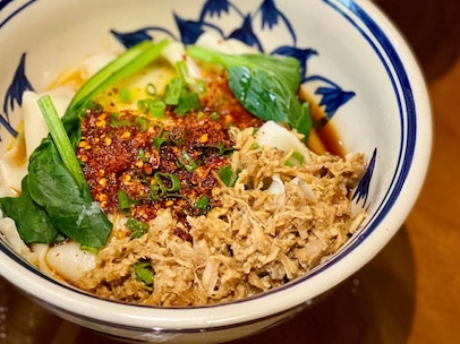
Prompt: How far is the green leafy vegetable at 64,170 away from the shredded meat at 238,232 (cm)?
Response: Roughly 7.1cm in a straight line.

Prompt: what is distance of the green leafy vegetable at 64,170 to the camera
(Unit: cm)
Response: It's about 44.2cm away.

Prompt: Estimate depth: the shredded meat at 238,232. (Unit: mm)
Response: Estimated at 419mm.

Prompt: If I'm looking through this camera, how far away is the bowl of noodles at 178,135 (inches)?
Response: I'd estimate 18.0in.

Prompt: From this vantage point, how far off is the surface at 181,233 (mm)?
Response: Somewhere near 427mm.

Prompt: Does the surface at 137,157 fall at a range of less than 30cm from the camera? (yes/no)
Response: No.

